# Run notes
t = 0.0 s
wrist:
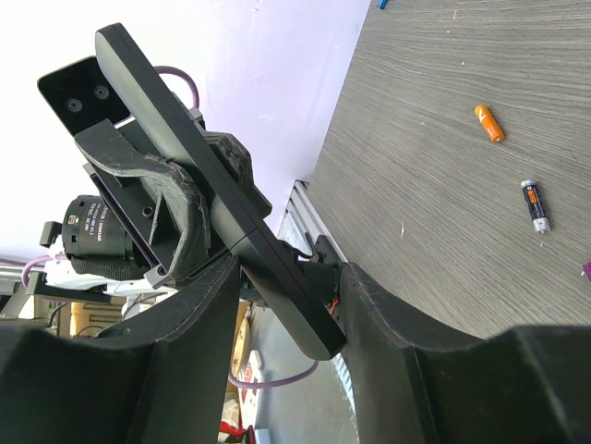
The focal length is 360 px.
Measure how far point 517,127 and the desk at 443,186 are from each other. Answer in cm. 8.9 cm
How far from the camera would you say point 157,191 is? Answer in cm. 16.8 cm
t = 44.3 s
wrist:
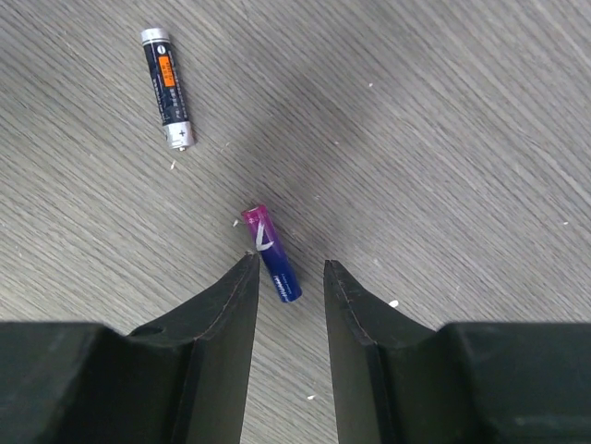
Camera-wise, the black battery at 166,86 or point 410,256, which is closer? the black battery at 166,86
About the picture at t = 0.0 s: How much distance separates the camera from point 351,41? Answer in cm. 65.2 cm
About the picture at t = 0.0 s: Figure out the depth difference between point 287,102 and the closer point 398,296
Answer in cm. 27.8 cm
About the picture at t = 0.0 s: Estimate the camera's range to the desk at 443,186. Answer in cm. 37.1 cm
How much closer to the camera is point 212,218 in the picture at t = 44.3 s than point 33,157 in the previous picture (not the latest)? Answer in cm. 47.6 cm
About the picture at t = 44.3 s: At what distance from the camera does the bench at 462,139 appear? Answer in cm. 14.7 cm
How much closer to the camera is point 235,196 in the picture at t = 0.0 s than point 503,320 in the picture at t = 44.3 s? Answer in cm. 3.7 cm
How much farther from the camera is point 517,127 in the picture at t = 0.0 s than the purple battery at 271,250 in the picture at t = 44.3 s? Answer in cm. 15.1 cm
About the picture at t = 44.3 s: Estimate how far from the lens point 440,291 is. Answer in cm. 16.5 cm
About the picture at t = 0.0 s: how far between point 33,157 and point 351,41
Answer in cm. 60.3 cm
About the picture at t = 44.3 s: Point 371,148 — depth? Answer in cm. 14.7 cm
